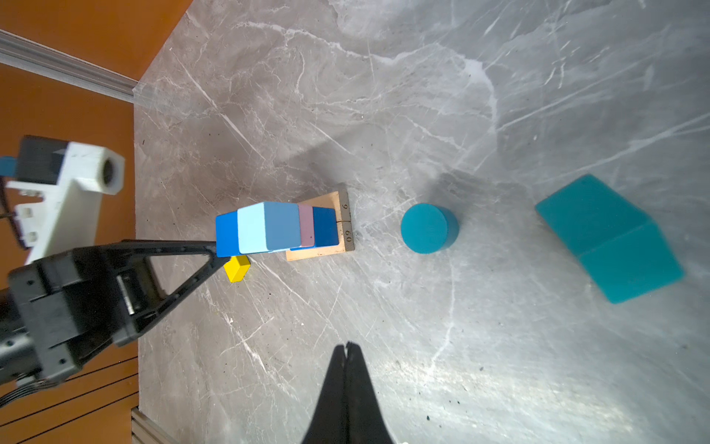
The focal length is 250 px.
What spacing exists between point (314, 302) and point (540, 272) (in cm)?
18.4

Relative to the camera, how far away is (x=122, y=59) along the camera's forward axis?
1.895 ft

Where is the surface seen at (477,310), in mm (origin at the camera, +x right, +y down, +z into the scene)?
(86, 59, 164)

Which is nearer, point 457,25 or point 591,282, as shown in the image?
point 591,282

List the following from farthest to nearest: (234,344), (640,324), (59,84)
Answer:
(59,84), (234,344), (640,324)

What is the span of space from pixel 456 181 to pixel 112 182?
26.7cm

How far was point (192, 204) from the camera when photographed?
411 mm

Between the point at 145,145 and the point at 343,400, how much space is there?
696mm

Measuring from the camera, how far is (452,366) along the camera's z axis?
0.564 feet

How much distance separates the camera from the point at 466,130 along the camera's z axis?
0.171 metres

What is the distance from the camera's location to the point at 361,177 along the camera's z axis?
22.0cm

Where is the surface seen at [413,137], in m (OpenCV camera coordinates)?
(0.052, -0.056, 0.193)

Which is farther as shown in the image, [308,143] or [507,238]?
[308,143]

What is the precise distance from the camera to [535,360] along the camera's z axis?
0.145 meters

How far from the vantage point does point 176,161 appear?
0.454 metres

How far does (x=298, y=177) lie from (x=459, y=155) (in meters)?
0.160

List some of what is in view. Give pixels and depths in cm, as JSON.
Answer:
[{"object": "teal prism", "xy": [610, 238], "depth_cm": 11.0}]

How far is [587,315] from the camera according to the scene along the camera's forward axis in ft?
0.437
